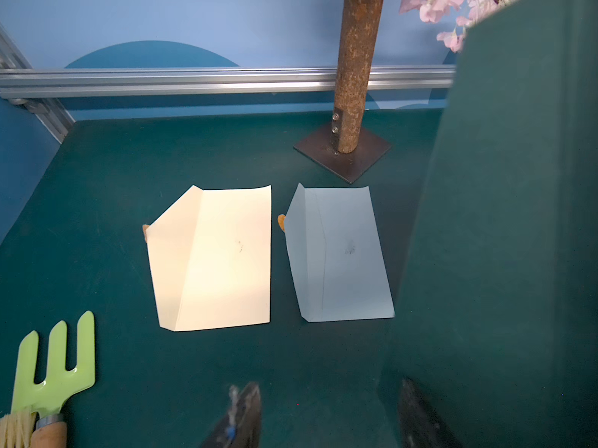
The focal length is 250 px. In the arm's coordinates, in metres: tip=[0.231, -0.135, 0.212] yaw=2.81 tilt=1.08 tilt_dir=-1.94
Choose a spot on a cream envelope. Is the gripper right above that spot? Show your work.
Cream envelope: at (215, 257)
Going straight down, the gripper lands at: (316, 413)
Offset right in the picture ~ -0.144 m
Offset up in the picture ~ 0.168 m
Picture right, in the arm's axes = (cos(yaw), sin(yaw)) = (cos(2.81), sin(2.81)) = (-0.946, 0.326)
Picture up, in the arm's axes = (-sin(yaw), cos(yaw)) = (-0.326, -0.946)
Move = offset right * picture right + offset up * picture up = -0.144 * (-0.946, 0.326) + 0.168 * (-0.326, -0.946) = (0.081, -0.206) m
Goal = tip + move = (0.231, -0.135) + (0.081, -0.206) = (0.312, -0.341) m
Length of the move = sqrt(0.081**2 + (-0.206)**2) = 0.221 m
Lined up (within 0.02 m)? 0.221 >= 0.02, so no
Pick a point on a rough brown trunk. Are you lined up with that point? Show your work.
Rough brown trunk: at (355, 72)
Going straight down, the gripper lands at: (316, 413)
Offset right in the picture ~ 0.040 m
Offset up in the picture ~ 0.375 m
Picture right, in the arm's axes = (cos(yaw), sin(yaw)) = (cos(2.81), sin(2.81)) = (-0.946, 0.326)
Picture up, in the arm's axes = (-sin(yaw), cos(yaw)) = (-0.326, -0.946)
Move = offset right * picture right + offset up * picture up = 0.040 * (-0.946, 0.326) + 0.375 * (-0.326, -0.946) = (-0.160, -0.342) m
Goal = tip + move = (0.231, -0.135) + (-0.160, -0.342) = (0.071, -0.477) m
Length of the move = sqrt((-0.160)**2 + (-0.342)**2) = 0.378 m
Lined up (within 0.02 m)? 0.378 >= 0.02, so no
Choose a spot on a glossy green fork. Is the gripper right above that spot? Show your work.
Glossy green fork: at (55, 367)
Going straight down, the gripper lands at: (316, 413)
Offset right in the picture ~ -0.278 m
Offset up in the picture ~ 0.039 m
Picture right, in the arm's axes = (cos(yaw), sin(yaw)) = (cos(2.81), sin(2.81)) = (-0.946, 0.326)
Picture up, in the arm's axes = (-sin(yaw), cos(yaw)) = (-0.326, -0.946)
Move = offset right * picture right + offset up * picture up = -0.278 * (-0.946, 0.326) + 0.039 * (-0.326, -0.946) = (0.250, -0.128) m
Goal = tip + move = (0.231, -0.135) + (0.250, -0.128) = (0.481, -0.263) m
Length of the move = sqrt(0.250**2 + (-0.128)**2) = 0.281 m
Lined up (within 0.02 m)? 0.281 >= 0.02, so no
